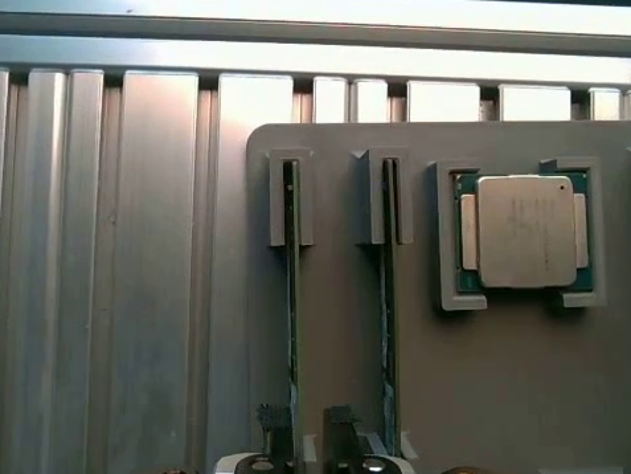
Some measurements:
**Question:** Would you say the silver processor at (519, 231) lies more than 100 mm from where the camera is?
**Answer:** Yes.

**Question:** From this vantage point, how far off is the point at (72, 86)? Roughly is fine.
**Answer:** I'd estimate 212 mm.

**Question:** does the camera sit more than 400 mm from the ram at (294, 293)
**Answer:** No.

